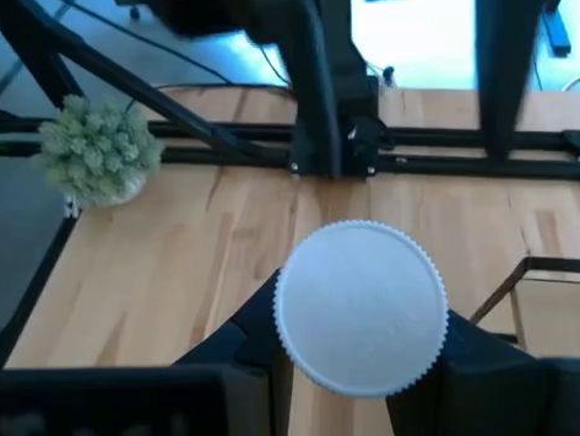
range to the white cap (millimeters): 62
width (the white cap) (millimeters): 27
